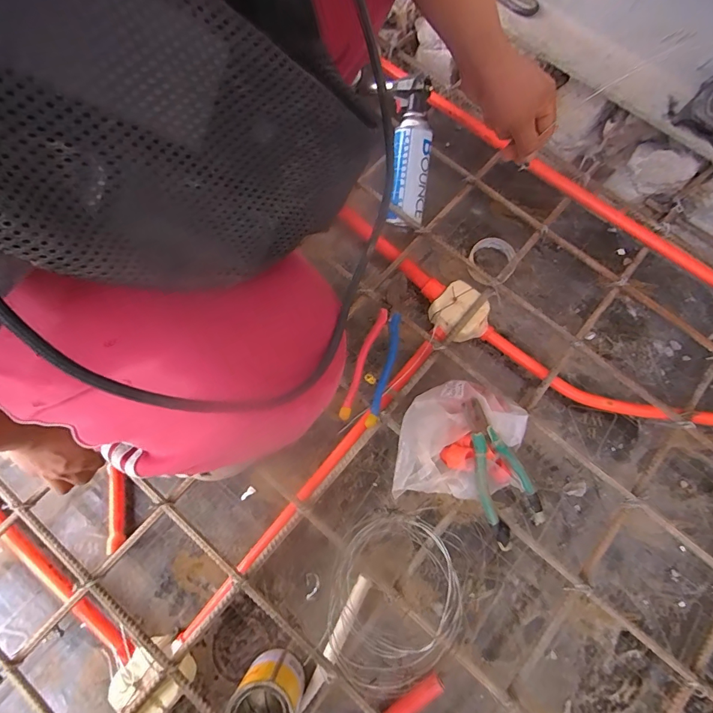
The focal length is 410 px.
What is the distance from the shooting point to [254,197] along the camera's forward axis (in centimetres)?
19.5

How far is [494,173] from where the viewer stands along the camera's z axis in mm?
876

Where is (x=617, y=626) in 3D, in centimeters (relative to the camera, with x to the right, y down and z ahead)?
(39.5, 40.7, 61.2)

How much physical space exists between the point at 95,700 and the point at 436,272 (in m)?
0.858

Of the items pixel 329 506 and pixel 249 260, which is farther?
pixel 329 506

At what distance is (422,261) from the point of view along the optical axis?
788 millimetres

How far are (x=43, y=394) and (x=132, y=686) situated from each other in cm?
53.7

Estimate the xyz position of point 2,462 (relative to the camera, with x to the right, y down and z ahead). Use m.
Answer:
(-0.583, 0.175, 0.687)

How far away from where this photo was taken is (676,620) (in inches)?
24.26

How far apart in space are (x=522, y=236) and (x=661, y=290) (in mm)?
272

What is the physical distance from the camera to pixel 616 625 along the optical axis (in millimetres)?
612

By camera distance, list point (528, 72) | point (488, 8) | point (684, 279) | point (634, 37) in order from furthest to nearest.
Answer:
1. point (684, 279)
2. point (634, 37)
3. point (528, 72)
4. point (488, 8)

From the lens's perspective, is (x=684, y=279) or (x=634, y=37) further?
(x=684, y=279)

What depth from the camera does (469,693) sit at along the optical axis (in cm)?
58.8

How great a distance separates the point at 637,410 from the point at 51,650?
965 millimetres

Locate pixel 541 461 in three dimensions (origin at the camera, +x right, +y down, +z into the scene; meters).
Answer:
(0.314, 0.177, 0.687)

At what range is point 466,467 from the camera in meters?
0.592

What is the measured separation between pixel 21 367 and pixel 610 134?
0.928 m

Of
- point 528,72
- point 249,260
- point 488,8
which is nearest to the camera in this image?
point 249,260

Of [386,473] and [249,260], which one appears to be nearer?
[249,260]

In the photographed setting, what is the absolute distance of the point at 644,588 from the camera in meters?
0.621

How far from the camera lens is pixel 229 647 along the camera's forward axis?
0.579 m

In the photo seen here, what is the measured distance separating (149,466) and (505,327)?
2.092ft
